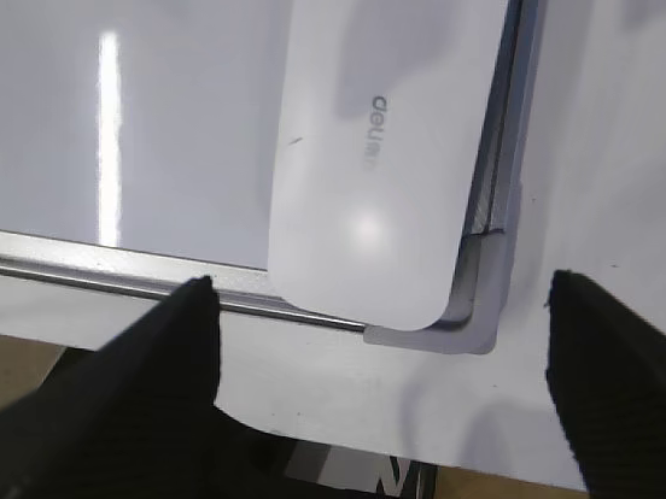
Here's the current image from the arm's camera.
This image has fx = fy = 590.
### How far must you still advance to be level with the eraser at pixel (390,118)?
0.066 meters

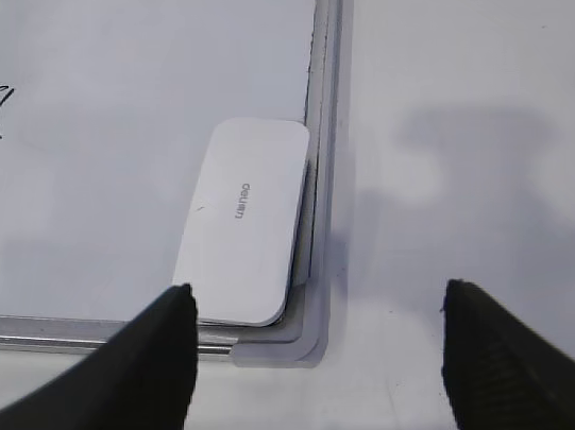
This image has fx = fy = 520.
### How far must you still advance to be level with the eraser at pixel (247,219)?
0.160 meters

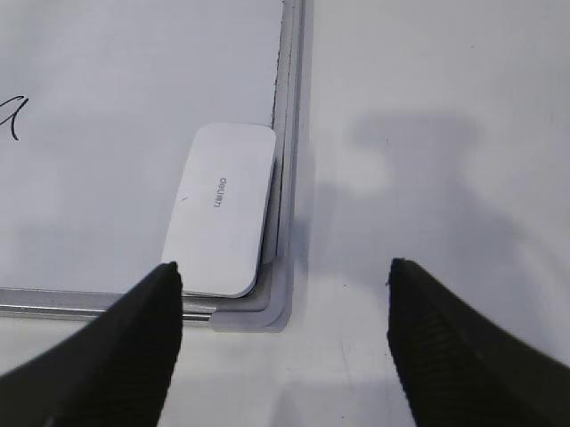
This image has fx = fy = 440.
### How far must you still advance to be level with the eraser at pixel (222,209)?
0.159 meters

